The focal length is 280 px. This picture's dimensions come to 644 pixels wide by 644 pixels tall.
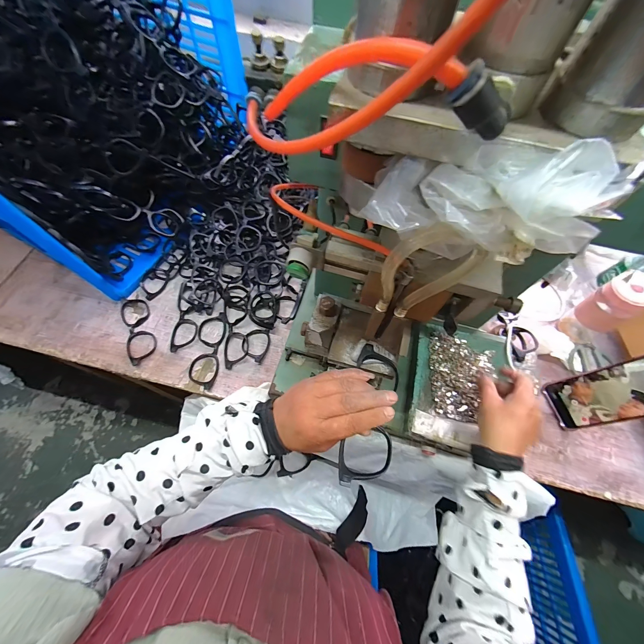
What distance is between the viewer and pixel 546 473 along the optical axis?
1.456 ft

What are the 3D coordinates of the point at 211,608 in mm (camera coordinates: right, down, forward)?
(-77, 198, 196)

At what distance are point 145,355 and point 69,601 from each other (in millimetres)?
350

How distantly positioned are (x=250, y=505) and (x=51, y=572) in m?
0.282

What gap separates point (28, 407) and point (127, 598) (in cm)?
142.8

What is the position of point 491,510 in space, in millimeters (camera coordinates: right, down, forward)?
(185, 205, 309)

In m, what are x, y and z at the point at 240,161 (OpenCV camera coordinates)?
(-0.167, -0.328, 0.578)

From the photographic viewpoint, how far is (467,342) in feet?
1.535

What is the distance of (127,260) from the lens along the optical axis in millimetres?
567

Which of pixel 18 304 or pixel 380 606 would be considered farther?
pixel 18 304

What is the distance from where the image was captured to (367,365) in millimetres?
318

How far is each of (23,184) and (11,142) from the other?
0.070m

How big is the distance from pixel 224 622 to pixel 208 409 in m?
0.182

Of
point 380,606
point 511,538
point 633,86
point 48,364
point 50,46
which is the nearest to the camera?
point 633,86

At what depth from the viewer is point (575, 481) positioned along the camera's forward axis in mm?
443

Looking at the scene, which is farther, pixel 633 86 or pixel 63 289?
pixel 63 289

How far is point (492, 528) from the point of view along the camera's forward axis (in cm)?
30.8

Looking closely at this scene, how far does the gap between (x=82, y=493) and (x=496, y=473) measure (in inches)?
16.58

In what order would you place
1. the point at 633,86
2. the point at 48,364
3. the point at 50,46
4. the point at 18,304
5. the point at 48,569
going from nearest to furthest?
the point at 633,86 → the point at 48,569 → the point at 50,46 → the point at 18,304 → the point at 48,364

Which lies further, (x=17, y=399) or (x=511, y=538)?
(x=17, y=399)

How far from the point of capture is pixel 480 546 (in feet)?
1.004

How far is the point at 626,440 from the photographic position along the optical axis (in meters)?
0.473

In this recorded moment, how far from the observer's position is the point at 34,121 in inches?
17.96
